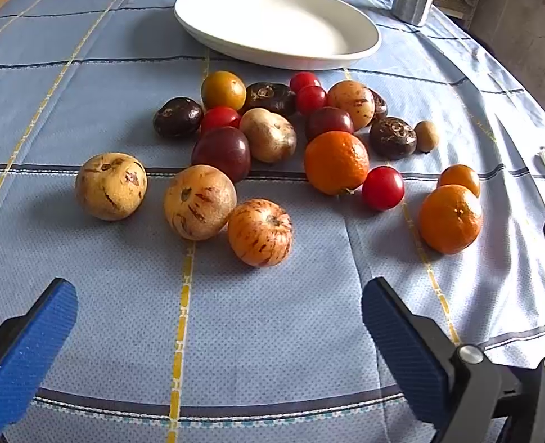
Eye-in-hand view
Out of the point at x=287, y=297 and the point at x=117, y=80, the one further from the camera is the point at x=117, y=80.
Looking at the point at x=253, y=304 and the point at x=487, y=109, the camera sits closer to the point at x=253, y=304.
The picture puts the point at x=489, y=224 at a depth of 252 millimeters.
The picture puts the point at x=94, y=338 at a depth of 158 millimeters.
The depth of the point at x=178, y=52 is 337 millimeters.
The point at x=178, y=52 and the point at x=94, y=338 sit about 307 millimeters from each other.
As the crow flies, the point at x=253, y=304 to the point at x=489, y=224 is 208 millimeters.
